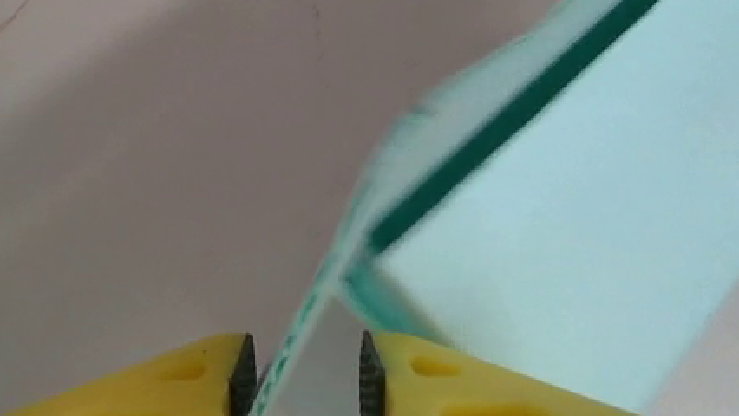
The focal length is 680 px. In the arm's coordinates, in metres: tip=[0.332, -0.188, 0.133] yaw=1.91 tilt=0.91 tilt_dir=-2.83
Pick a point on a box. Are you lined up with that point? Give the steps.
Box: pixel (644, 167)
Where the gripper would land if lowered straight down: (296, 410)
Gap right in the picture ~ 0.058 m
Gap up in the picture ~ 0.033 m
Picture right, in the arm's axes = (cos(yaw), sin(yaw)) = (cos(1.91), sin(1.91)) = (-0.333, 0.943)
Picture up, in the arm's axes = (-sin(yaw), cos(yaw)) = (-0.943, -0.333)
Move = gap right * picture right + gap up * picture up = 0.058 * (-0.333, 0.943) + 0.033 * (-0.943, -0.333) = (-0.050, 0.044) m
Target = tip + move = (0.332, -0.188) + (-0.050, 0.044) = (0.282, -0.144) m
Length of the move = sqrt((-0.050)**2 + 0.044**2) = 0.067 m
Lined up (within 0.02 m)? 0.067 >= 0.02, so no
